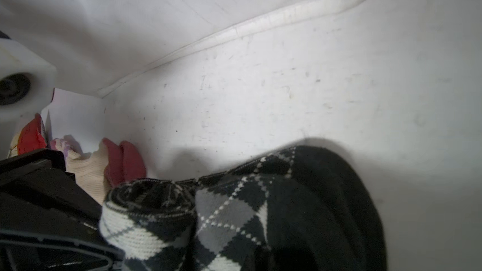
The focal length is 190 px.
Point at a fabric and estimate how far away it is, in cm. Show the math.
Pixel: (200, 240)
Endpoints: (103, 236), (382, 235)
Size in pixels = √((382 - 103)² + (236 - 235)²) = 279 px
Actual size ≈ 12.2 cm
Distance from the camera = focal length · actual size / size in pixels = 190 · 12.2 / 279 = 8.3 cm
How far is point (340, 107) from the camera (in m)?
0.078
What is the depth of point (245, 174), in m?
0.092
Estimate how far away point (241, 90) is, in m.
0.104
